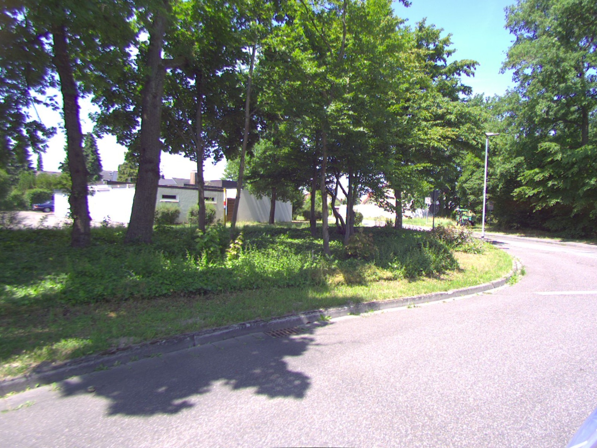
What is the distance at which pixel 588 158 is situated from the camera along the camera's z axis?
2574cm

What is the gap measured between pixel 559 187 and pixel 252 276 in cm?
2546

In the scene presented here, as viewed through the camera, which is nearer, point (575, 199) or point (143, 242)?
point (143, 242)

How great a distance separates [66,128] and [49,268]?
3729mm

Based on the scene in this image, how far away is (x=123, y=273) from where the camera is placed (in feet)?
21.2

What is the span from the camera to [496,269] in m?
9.21

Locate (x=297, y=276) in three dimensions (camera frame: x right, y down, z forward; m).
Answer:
(-0.02, 0.94, 6.94)

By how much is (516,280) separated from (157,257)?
7874mm

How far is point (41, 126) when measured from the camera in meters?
11.8

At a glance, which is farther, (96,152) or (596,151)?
(96,152)

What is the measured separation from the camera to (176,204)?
960 inches

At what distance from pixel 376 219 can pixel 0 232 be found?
1877 centimetres

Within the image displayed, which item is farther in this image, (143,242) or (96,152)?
(96,152)

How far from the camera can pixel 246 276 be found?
662 cm

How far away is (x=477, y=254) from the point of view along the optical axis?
1222 centimetres

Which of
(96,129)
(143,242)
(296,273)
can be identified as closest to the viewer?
(296,273)

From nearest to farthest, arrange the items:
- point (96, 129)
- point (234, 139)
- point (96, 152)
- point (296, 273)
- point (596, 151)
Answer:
1. point (296, 273)
2. point (96, 129)
3. point (234, 139)
4. point (596, 151)
5. point (96, 152)

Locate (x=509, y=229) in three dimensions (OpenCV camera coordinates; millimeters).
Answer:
(18057, 456, 30868)

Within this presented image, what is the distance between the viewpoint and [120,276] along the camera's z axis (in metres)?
6.45

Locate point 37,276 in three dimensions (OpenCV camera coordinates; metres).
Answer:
(-4.17, 0.80, 6.13)

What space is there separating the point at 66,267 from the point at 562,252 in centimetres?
1757

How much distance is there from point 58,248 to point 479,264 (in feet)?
34.6

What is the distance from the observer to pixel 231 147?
1656 centimetres
